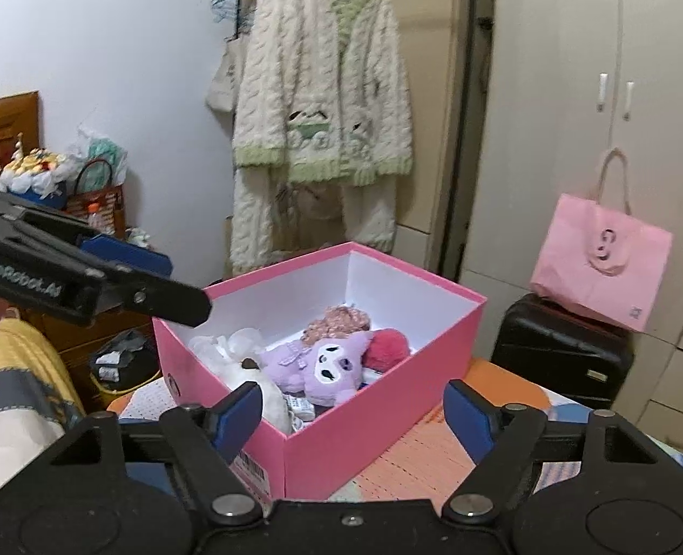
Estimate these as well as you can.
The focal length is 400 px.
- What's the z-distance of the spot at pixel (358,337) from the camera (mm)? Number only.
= 415
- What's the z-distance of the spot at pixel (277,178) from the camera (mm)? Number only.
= 1050
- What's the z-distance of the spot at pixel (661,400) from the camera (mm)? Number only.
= 849
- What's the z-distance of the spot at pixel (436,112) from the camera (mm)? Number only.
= 1169
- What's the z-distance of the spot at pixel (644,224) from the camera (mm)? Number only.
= 738
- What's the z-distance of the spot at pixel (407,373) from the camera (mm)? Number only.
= 318
